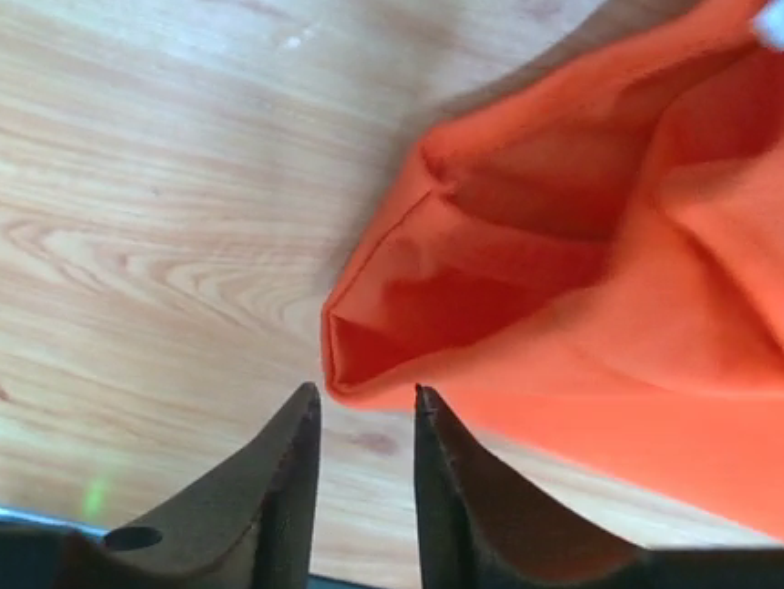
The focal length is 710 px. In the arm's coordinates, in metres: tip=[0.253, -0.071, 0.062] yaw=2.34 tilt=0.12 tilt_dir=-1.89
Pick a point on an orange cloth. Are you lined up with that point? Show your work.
Orange cloth: pixel (660, 267)
Going straight down, the gripper lands at: (376, 287)
Gap right in the picture ≈ 0.058 m
Gap up in the picture ≈ 0.024 m
Picture right, in the arm's axes = (cos(yaw), sin(yaw)) = (cos(2.34), sin(2.34)) = (-0.696, 0.718)
Picture up, in the arm's axes = (-sin(yaw), cos(yaw)) = (-0.718, -0.696)
Move = gap right × picture right + gap up × picture up = 0.058 × (-0.696, 0.718) + 0.024 × (-0.718, -0.696) = (-0.058, 0.025) m
New position = tip + move = (0.253, -0.071) + (-0.058, 0.025) = (0.195, -0.046) m
Distance to move = √((-0.058)² + 0.025²) = 0.063 m
Lined up (within 0.02 m)? 0.063 ≥ 0.02, so no
